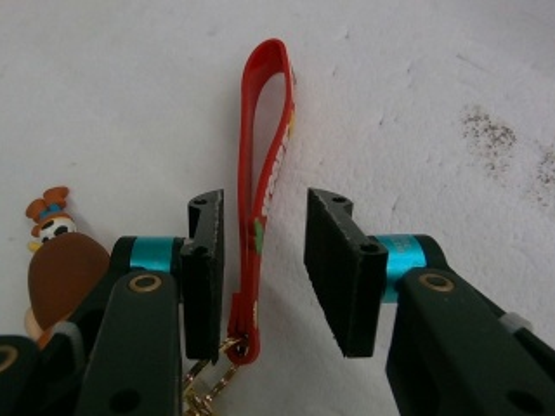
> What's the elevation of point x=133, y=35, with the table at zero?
It's 0.0 inches up.
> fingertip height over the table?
The tips are 0.7 inches up.
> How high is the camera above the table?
It's 4.9 inches up.
